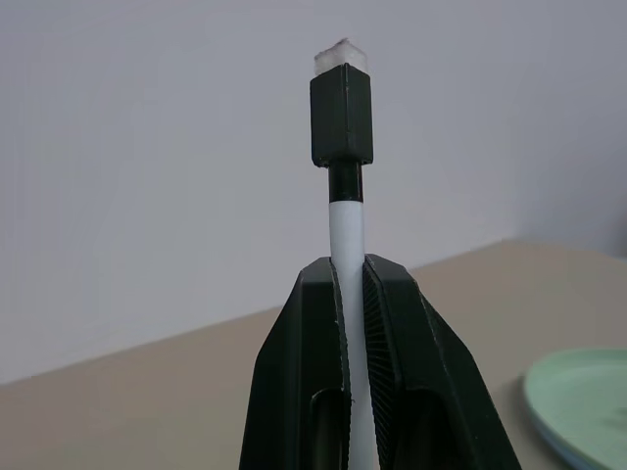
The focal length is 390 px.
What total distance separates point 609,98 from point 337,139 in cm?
111.3

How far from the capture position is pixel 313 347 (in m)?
0.062

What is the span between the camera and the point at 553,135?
851mm

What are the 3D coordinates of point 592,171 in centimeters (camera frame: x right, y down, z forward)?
(69.7, -16.2, 93.4)

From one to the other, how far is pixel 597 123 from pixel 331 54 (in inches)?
42.27

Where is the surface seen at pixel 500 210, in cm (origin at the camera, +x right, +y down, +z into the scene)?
(41.7, -5.9, 84.0)

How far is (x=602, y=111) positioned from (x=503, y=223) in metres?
0.380

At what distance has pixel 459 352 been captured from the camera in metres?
0.064

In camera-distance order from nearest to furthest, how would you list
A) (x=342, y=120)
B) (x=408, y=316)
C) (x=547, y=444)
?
(x=408, y=316), (x=342, y=120), (x=547, y=444)

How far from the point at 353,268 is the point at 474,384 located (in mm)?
37

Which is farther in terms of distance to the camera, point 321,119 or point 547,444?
point 547,444

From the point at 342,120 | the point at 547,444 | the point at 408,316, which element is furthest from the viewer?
the point at 547,444

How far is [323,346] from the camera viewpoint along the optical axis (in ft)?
0.205

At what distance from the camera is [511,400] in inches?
14.33

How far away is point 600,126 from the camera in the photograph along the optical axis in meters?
0.905

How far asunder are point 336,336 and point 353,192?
4.0 cm

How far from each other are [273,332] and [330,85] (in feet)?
0.208

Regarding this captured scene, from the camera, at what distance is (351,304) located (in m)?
0.089

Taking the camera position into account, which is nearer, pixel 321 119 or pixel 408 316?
pixel 408 316

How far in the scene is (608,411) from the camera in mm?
324

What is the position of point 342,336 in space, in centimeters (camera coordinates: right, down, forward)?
(0.5, 1.7, 6.5)

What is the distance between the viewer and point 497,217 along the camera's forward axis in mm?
841
